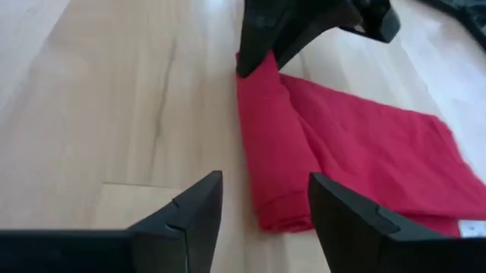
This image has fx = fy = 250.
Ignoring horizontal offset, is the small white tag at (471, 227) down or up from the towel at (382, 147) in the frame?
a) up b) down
b
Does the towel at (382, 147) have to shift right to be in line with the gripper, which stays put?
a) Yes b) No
b
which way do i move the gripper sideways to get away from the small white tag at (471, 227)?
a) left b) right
a
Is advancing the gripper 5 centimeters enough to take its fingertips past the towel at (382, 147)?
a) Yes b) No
b
